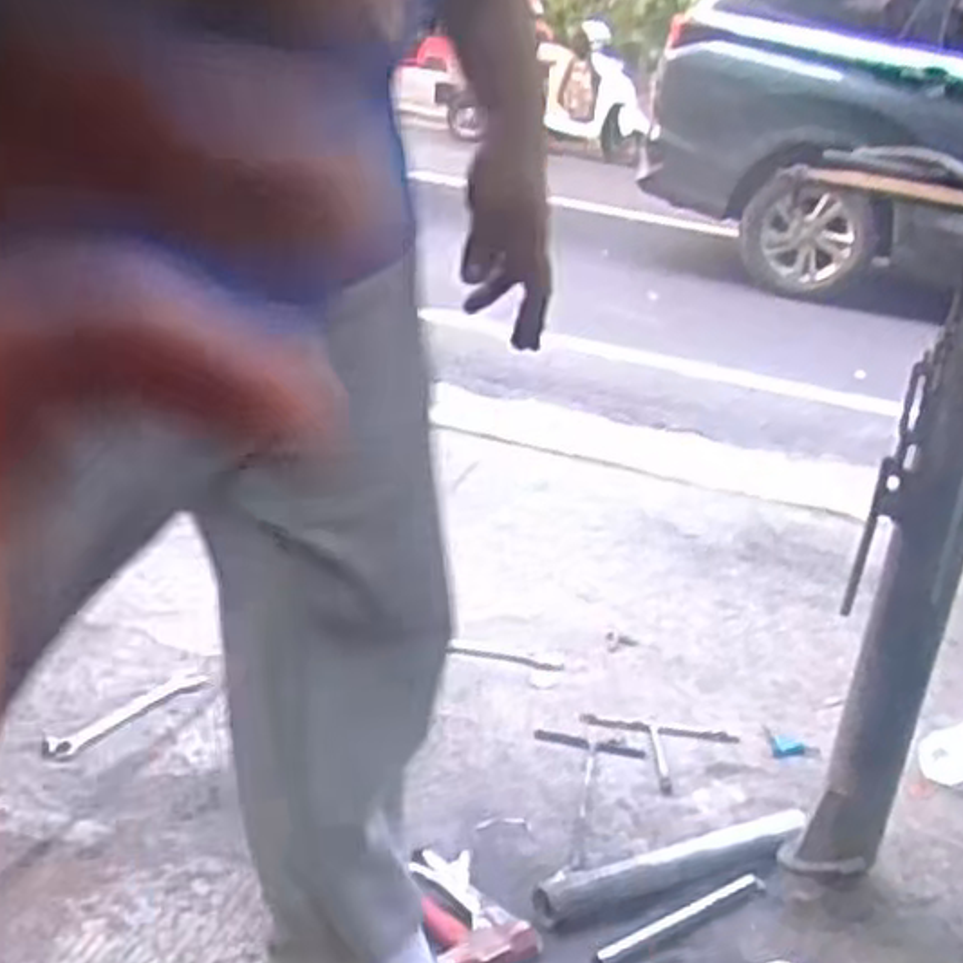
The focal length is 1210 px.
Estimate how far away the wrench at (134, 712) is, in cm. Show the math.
Edge pixels: (42, 755), (212, 674)
Actual span across the line of sight ≈ 26.3 cm
Apparent span = √((212 − 42)² + (755 − 674)²) = 188 px
Distance = focal length × actual span / apparent span = 1210 × 26.3 / 188 = 169.3 cm
